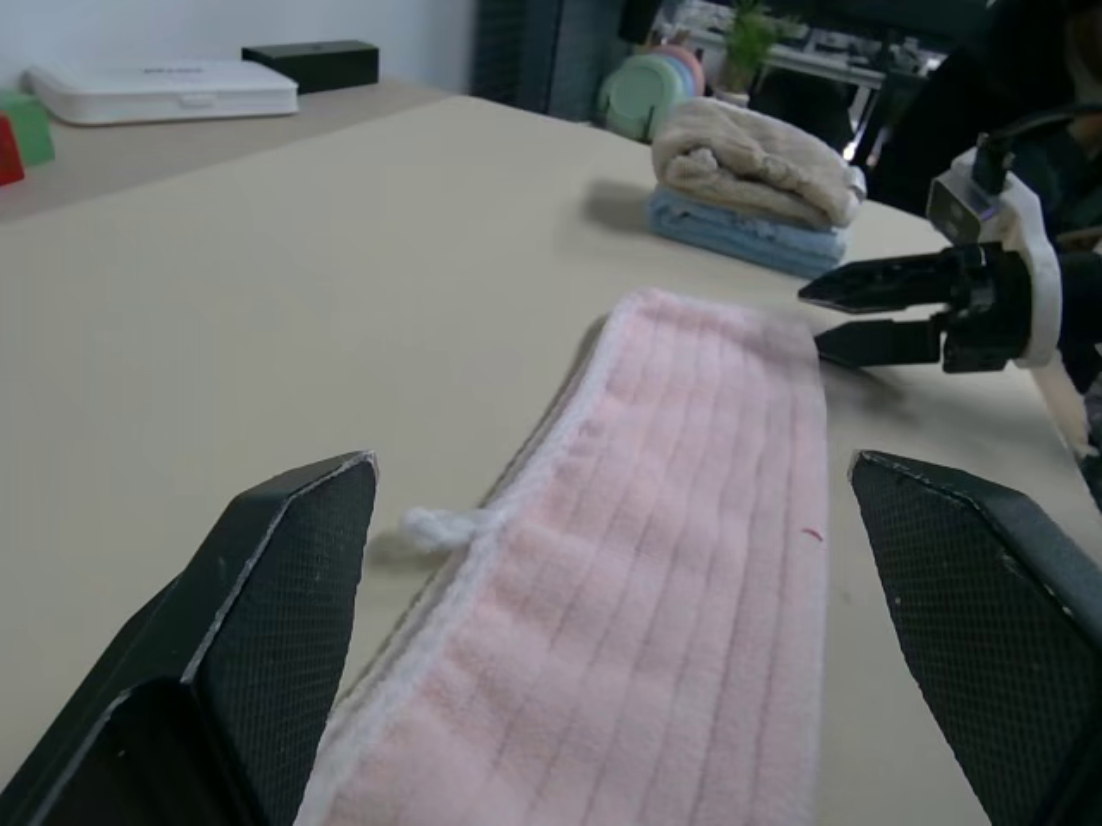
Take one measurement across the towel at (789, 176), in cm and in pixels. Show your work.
Physical size ≈ 15.7 cm
Edge pixels: (659, 133), (861, 200)
Apparent size = √((861 − 659)² + (200 − 133)²) = 213 px
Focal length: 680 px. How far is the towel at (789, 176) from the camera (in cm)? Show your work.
Depth = focal length × physical size ÷ apparent size = 680 × 15.7 ÷ 213 = 50.1 cm
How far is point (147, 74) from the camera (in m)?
0.56
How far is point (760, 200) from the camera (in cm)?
49.3
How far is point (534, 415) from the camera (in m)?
0.30
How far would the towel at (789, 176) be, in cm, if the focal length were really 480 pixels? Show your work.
Depth = focal length × physical size ÷ apparent size = 480 × 15.7 ÷ 213 = 35.4 cm
